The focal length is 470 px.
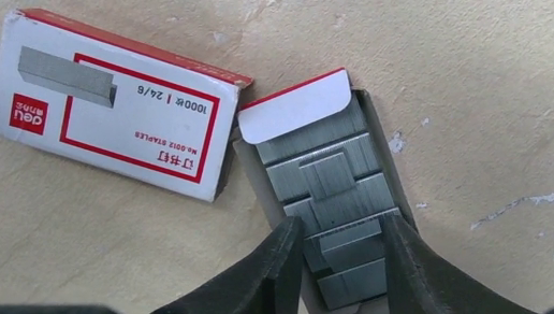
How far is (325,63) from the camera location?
147 mm

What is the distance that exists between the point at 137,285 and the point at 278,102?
0.089 m

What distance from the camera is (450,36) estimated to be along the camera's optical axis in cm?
13.9

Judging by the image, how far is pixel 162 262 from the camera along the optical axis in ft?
0.563

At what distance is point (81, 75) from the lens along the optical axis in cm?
14.4

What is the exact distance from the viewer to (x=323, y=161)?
0.469 ft

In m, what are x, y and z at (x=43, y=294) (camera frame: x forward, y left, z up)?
(0.182, 0.084, -0.050)

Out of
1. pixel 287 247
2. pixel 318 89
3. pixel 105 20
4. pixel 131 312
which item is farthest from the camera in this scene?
pixel 131 312

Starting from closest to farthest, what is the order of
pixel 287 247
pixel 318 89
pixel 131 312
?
pixel 287 247, pixel 318 89, pixel 131 312

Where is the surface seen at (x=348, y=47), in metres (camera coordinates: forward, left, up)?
(0.145, -0.022, 0.034)

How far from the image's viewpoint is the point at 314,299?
15.8 cm

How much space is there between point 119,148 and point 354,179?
7.1cm

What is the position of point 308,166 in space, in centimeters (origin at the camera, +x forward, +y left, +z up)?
(14.4, -1.0, -0.3)

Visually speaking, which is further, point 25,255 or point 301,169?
point 25,255

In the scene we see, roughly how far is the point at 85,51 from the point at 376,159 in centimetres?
8.9

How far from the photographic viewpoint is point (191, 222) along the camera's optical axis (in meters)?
0.166

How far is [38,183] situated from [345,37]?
0.115m

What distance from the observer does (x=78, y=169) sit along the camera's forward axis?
0.168 metres

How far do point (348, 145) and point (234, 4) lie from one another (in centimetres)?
5.5

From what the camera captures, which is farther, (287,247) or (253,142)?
(253,142)

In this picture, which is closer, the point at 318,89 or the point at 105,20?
the point at 318,89

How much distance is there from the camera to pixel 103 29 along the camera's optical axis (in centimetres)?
15.6
